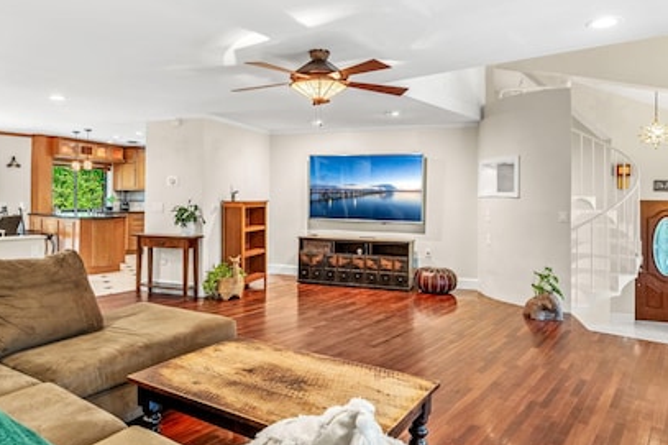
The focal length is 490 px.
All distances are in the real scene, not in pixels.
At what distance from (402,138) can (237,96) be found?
3.27m

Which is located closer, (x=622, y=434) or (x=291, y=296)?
(x=622, y=434)

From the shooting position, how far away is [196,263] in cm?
627

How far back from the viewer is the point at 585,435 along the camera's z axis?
2.89m

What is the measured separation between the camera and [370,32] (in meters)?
3.06

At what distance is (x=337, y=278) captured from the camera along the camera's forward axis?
7.27 meters

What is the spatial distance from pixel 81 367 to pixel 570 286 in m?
5.24

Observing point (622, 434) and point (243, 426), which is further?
point (622, 434)

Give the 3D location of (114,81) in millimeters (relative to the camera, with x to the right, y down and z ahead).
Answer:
(-2058, -1321, 4369)

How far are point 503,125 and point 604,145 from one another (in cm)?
190

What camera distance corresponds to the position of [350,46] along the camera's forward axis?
3.35 meters

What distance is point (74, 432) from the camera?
1.78 m

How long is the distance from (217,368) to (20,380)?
2.93ft

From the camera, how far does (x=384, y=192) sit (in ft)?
24.9

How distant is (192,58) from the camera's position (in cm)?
363

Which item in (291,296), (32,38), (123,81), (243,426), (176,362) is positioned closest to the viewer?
(243,426)

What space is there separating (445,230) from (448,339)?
294cm

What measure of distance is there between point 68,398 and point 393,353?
274cm

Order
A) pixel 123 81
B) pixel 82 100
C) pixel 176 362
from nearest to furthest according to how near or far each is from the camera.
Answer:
pixel 176 362, pixel 123 81, pixel 82 100

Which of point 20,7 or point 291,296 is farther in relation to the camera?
point 291,296

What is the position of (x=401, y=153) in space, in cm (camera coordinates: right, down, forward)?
(103, -108, 756)

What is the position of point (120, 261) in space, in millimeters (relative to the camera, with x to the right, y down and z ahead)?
(-3752, 681, 8368)

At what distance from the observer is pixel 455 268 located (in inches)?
290
